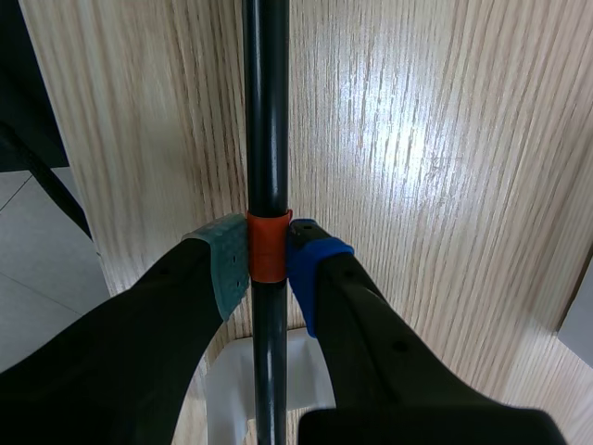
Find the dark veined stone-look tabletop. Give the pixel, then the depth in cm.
I can't answer that: there isn't a dark veined stone-look tabletop in the photo.
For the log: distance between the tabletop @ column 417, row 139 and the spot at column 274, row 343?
About 8.8 centimetres
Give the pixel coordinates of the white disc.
No white disc in view, so I can't say.
